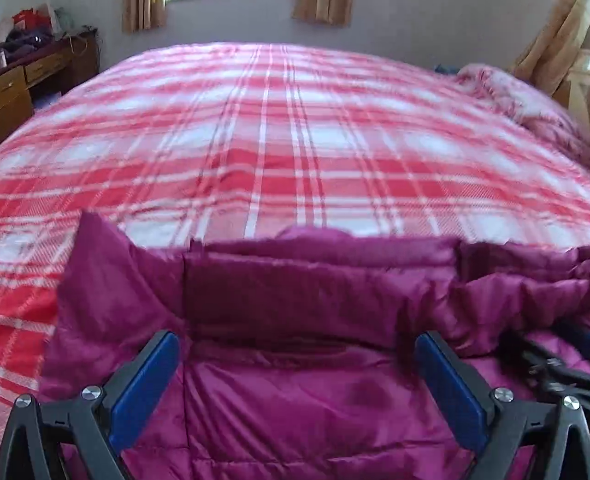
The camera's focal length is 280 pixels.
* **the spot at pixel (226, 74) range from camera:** 52.9 cm
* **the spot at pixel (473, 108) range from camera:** 60.8 cm
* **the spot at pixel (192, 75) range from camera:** 53.1 cm
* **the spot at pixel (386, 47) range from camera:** 148.5 cm
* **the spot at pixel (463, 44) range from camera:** 135.0 cm
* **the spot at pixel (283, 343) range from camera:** 13.5 cm
